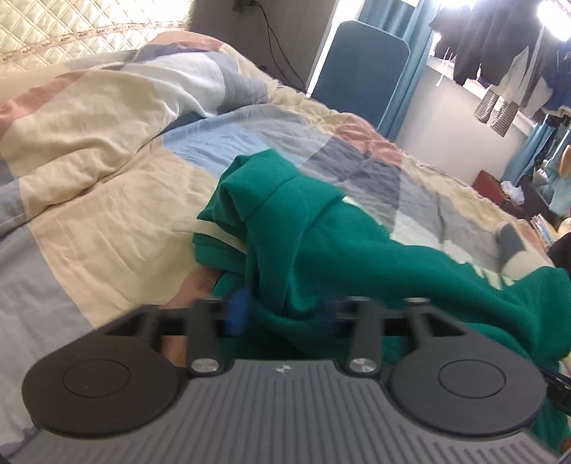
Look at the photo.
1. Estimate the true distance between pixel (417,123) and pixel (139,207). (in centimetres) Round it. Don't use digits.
two hundred thirty-three centimetres
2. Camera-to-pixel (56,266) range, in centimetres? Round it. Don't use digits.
nineteen centimetres
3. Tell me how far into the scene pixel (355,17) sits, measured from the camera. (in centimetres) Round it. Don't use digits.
one hundred fifty-one centimetres
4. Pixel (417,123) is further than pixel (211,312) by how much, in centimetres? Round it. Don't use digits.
one hundred ninety-two centimetres
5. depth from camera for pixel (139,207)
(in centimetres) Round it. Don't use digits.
twenty-nine centimetres
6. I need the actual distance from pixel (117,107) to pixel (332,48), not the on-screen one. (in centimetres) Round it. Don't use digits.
one hundred fourteen centimetres
